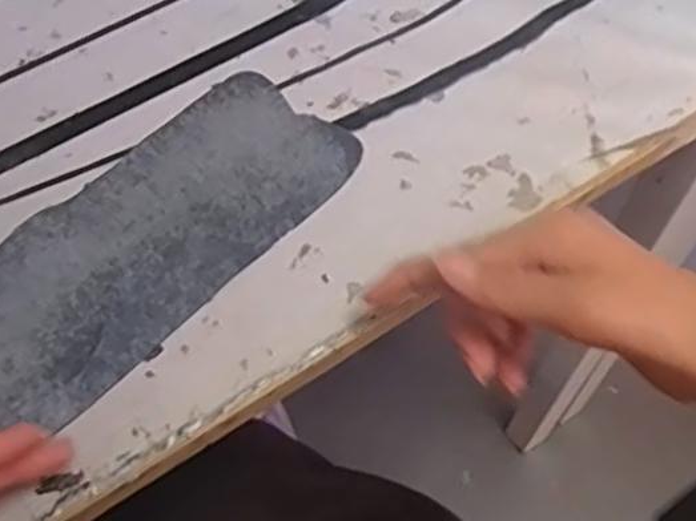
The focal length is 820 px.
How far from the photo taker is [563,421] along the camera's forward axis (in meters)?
1.089

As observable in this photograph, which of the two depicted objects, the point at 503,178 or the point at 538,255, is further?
the point at 503,178

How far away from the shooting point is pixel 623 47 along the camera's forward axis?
467 mm

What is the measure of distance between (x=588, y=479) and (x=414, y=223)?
2.484 feet

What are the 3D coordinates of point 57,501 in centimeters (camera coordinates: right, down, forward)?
(-12.2, 10.1, 34.3)

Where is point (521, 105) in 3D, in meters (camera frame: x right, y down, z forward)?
(0.093, -0.084, 0.448)

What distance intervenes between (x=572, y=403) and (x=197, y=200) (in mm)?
780

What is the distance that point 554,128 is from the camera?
44.0 cm

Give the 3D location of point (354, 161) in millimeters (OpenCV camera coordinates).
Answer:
(3, -52, 432)

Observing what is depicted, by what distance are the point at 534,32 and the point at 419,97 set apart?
8.2 cm

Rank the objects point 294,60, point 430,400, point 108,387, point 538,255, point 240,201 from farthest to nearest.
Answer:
point 430,400, point 294,60, point 240,201, point 108,387, point 538,255

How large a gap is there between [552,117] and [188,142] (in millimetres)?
196

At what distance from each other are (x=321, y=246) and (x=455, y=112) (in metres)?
0.110

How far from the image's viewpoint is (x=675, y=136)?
0.442m

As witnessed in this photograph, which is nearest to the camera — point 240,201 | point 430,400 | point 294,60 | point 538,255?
point 538,255

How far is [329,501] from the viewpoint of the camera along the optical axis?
565 mm

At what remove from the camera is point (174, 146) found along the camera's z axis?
43.9 cm

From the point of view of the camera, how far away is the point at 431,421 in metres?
1.121

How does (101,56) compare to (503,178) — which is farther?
(101,56)

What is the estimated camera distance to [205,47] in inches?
18.83

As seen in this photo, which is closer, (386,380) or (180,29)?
(180,29)

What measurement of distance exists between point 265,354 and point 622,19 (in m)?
0.286

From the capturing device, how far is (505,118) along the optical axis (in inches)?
17.44
